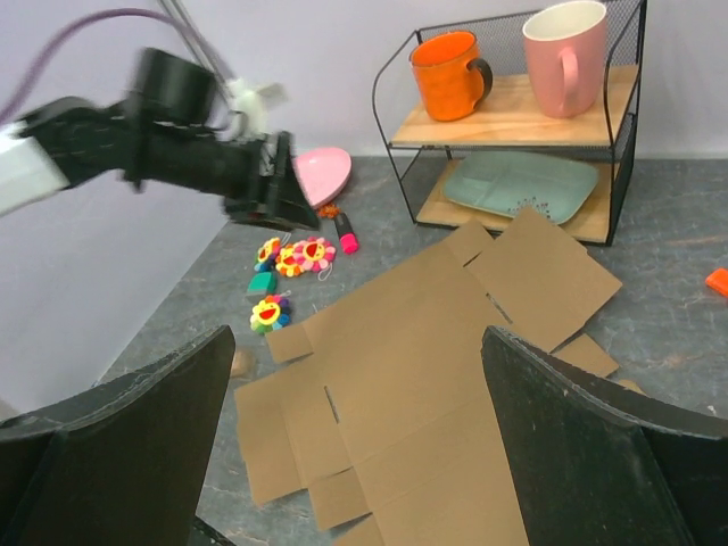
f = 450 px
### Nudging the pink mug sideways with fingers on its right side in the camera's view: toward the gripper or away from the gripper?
toward the gripper

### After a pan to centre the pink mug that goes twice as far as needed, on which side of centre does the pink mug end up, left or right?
left

